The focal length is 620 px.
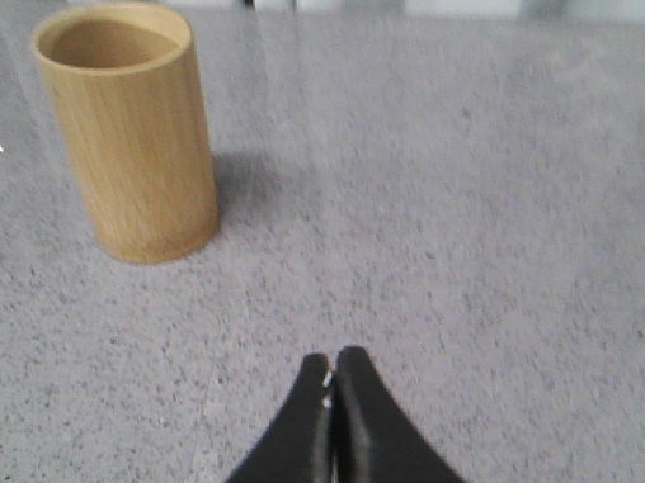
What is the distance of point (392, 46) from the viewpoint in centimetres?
60.6

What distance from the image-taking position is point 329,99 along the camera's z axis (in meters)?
0.534

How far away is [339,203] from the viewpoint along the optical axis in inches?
16.98

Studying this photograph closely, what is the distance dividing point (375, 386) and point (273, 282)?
11.04 inches

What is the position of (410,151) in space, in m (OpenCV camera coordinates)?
(0.068, -0.070, 0.479)

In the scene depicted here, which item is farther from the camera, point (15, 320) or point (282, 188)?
point (282, 188)

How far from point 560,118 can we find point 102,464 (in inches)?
16.76

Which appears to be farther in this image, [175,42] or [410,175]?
[410,175]

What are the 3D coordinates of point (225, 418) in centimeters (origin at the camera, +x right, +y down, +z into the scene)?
(-4.7, 8.7, 30.9)

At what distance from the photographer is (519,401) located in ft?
1.043

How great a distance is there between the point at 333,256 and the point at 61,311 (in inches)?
6.30

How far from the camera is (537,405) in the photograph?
31.7 centimetres

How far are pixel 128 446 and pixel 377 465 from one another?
251 mm

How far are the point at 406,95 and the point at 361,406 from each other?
18.86 inches

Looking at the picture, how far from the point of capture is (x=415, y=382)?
32.6 cm

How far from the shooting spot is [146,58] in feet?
1.177

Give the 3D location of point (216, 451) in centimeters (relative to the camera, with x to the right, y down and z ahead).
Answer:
(-4.9, 9.8, 29.6)

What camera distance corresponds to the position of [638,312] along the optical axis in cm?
36.2

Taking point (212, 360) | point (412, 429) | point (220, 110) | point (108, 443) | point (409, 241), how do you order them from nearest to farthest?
point (412, 429), point (108, 443), point (212, 360), point (409, 241), point (220, 110)

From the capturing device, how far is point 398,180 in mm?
452

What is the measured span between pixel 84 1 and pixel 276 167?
357 millimetres

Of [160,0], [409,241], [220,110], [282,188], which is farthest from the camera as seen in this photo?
[160,0]

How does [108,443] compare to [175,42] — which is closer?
[108,443]
